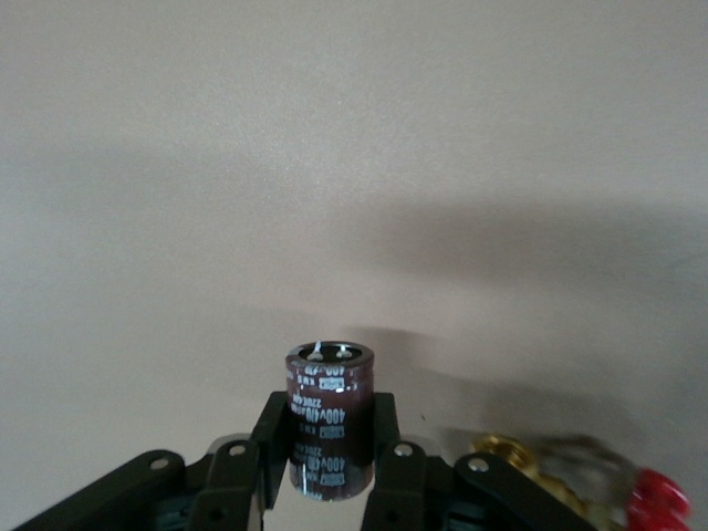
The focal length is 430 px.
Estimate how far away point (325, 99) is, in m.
0.179
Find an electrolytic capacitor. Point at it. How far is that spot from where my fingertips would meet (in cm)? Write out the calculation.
Where the fingertips would meet: pixel (330, 432), depth ≈ 16.4 cm
Electrolytic capacitor: pixel (330, 410), depth ≈ 13.3 cm
Forward = object depth - fingertip depth = 13.3 - 16.4 = -3.1 cm
Right of the fingertips ≈ 0.2 cm
Down from the fingertips ≈ -1.9 cm
Distance = √(forward² + right² + down²) = √((-3.1)² + 0.2² + (-1.9)²) = 3.6 cm
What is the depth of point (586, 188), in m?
0.162
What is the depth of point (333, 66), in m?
0.176
